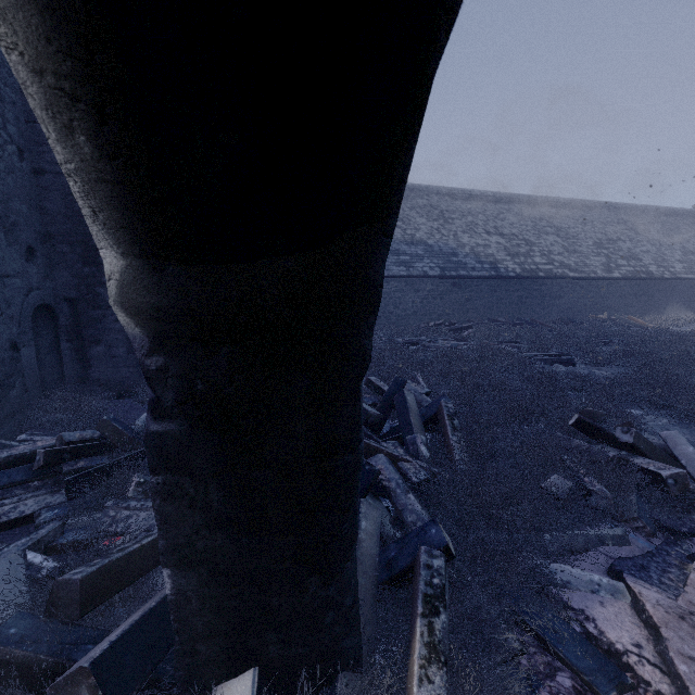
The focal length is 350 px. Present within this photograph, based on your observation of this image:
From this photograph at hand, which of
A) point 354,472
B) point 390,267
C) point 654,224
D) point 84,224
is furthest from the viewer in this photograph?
point 654,224

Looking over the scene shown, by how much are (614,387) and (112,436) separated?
8131 mm

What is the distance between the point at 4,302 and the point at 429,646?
6772mm

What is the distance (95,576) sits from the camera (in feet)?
6.33

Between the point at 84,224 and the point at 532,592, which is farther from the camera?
the point at 84,224

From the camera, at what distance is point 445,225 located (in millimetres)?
20781

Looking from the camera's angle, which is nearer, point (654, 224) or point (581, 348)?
point (581, 348)

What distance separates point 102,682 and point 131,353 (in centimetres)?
661

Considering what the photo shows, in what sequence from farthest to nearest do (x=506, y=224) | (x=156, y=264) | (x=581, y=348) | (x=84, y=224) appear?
(x=506, y=224), (x=581, y=348), (x=84, y=224), (x=156, y=264)

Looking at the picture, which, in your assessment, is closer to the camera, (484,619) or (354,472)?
(354,472)

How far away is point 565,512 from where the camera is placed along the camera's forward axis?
9.75 ft

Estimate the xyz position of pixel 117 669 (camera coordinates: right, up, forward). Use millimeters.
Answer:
(-960, -1346, 1453)

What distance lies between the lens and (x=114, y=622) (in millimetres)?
2021

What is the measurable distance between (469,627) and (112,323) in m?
7.41

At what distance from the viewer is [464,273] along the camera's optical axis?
18.1 meters

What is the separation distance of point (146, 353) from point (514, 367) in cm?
891

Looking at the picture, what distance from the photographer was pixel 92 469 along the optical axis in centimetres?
356

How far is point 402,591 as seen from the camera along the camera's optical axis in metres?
2.30

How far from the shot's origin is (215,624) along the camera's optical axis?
149 centimetres

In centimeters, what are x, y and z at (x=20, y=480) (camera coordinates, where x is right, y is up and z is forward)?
(-347, -141, 369)

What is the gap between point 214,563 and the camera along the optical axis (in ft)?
4.71

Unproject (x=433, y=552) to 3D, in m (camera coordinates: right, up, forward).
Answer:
(0.53, -1.25, 2.13)

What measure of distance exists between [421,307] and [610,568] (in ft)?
51.9
